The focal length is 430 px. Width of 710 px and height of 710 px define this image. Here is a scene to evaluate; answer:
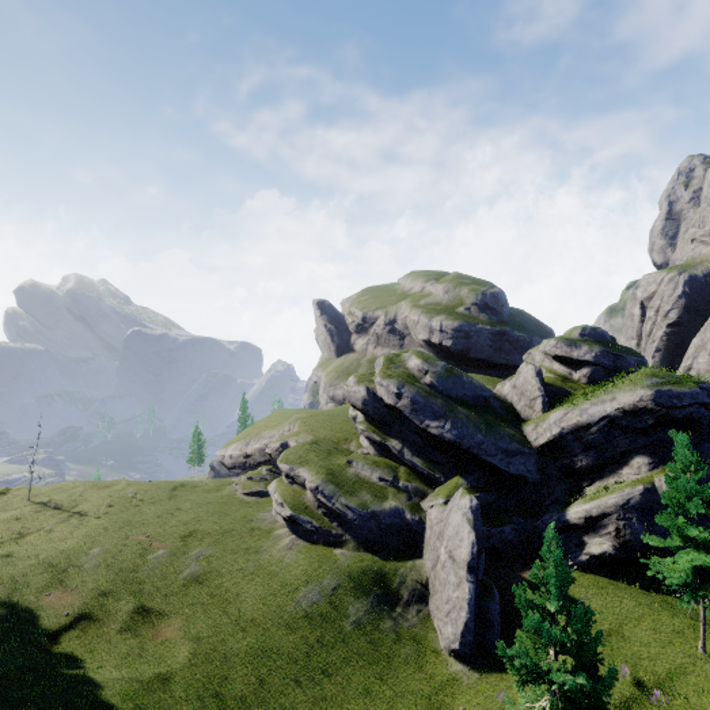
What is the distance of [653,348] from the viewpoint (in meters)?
62.4

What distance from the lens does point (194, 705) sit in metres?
22.8

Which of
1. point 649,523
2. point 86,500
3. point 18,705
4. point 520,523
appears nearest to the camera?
point 18,705

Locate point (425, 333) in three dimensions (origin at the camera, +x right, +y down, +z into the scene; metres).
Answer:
(10.05, -3.22, 62.55)

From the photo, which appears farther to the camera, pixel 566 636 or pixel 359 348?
pixel 359 348

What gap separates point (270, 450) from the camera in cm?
5055

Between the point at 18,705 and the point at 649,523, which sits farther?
the point at 649,523

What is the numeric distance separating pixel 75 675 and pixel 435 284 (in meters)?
63.0

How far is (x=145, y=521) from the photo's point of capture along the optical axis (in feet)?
129

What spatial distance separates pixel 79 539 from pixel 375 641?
24836 mm

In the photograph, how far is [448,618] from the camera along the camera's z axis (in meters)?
27.8

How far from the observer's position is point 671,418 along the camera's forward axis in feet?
92.8

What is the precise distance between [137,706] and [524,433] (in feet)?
97.9

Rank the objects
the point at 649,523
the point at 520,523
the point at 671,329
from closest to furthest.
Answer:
the point at 649,523
the point at 520,523
the point at 671,329

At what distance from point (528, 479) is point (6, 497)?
51298 mm

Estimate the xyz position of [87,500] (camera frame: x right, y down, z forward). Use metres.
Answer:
(-27.37, 14.76, 44.54)

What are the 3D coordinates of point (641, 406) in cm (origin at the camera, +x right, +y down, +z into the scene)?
(1836, 324, 2882)

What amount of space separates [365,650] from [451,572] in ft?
22.7

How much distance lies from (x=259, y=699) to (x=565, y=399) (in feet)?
91.0

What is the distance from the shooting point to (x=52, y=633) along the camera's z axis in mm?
25636

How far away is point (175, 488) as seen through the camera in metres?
48.7

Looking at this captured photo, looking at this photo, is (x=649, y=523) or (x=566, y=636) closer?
(x=566, y=636)

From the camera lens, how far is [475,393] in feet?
125
